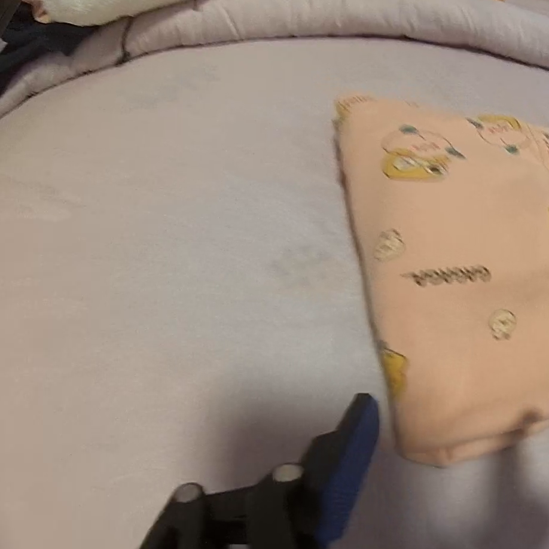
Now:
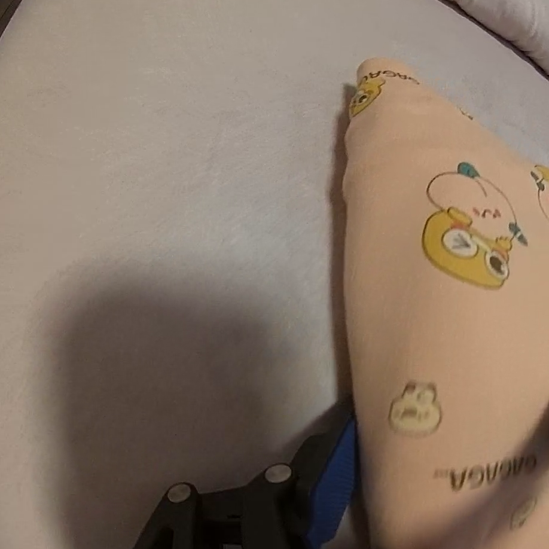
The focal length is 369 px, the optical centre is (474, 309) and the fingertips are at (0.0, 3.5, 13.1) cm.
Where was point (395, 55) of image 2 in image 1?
[358, 89]
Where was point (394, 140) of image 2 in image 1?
[359, 132]
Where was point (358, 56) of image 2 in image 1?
[332, 100]
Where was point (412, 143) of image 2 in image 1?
[370, 129]
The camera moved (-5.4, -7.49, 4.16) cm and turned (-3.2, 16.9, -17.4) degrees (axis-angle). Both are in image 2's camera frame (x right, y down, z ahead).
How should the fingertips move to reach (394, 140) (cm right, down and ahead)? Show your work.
Match in image 1: (359, 132)
Lens distortion: too large to triangulate
Depth by eye: about 11.2 cm
Right of the camera: about -2.7 cm
Down from the camera: about -5.7 cm
From the fingertips = (right, down, depth) - fingertips = (-2.7, -5.7, 11.2) - (0.0, 3.5, 13.1) = (-2.7, -9.2, -1.9) cm
If I closed now, would that point be between the fingertips? no
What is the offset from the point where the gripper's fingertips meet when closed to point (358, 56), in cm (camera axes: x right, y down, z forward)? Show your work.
Match in image 1: (332, 100)
Lens distortion: significant, but it mostly cancels in the depth
With the camera's turn undone = (332, 100) rotated by (3.2, -16.9, 17.4) degrees = (272, -21)
Parallax in x = 272 - 358 = -86 px
Pixels from centre = 272 - 474 = -202 px
Depth = (focal length * move right - pixels from centre * move ahead) / parallax = (369 * (-5.4) - (-202) * 4.16) / (-86) = (-1992.6 - (-840.32)) / (-86) = -1152.28 / (-86) = 13.4 cm
Right of the camera: about -5.3 cm
Down from the camera: about -11.6 cm
From the fingertips = (right, down, depth) - fingertips = (-5.3, -11.6, 13.4) - (0.0, 3.5, 13.1) = (-5.3, -15.1, 0.3) cm
If I closed now, would that point be between the fingertips? no
